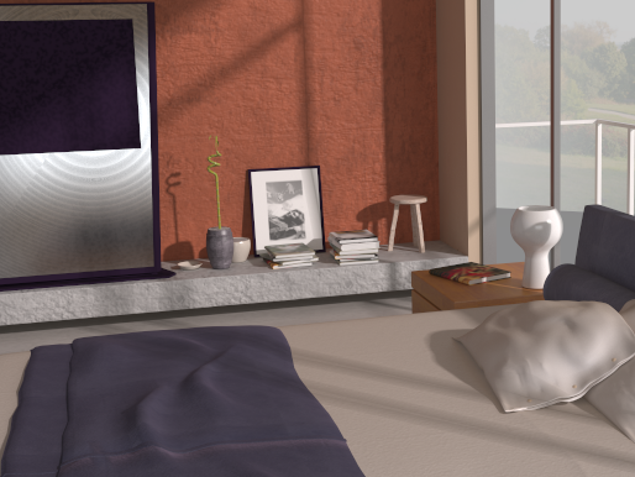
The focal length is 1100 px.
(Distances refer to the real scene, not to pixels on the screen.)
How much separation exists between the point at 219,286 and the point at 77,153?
1.10 meters

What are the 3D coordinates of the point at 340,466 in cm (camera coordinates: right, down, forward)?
(6, 57, 278)

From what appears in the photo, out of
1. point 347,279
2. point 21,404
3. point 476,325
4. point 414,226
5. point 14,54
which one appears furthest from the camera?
point 414,226

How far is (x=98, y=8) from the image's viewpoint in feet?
20.5

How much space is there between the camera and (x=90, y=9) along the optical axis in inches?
246

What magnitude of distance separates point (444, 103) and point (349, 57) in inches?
26.6

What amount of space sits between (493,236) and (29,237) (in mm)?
2732

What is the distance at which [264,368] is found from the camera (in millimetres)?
3592

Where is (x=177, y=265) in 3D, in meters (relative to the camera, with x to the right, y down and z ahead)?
(-0.84, 0.16, 6.69)

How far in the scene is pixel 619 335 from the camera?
127 inches

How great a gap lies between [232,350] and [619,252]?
4.79ft

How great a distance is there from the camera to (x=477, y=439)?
294cm

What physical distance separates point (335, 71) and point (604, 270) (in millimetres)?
3263

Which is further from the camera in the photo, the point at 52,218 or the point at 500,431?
the point at 52,218

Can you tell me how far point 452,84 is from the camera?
6.81 metres

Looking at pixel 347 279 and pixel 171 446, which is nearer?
pixel 171 446

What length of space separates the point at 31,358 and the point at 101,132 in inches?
105

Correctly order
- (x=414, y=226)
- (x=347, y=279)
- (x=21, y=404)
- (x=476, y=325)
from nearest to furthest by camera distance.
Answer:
1. (x=21, y=404)
2. (x=476, y=325)
3. (x=347, y=279)
4. (x=414, y=226)

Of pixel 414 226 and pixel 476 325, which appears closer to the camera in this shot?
pixel 476 325

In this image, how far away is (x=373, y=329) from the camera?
4.08 metres

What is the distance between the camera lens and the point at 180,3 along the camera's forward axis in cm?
671

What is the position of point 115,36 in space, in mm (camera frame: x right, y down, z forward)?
(-1132, -1140, 6282)

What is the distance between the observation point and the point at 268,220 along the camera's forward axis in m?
6.98
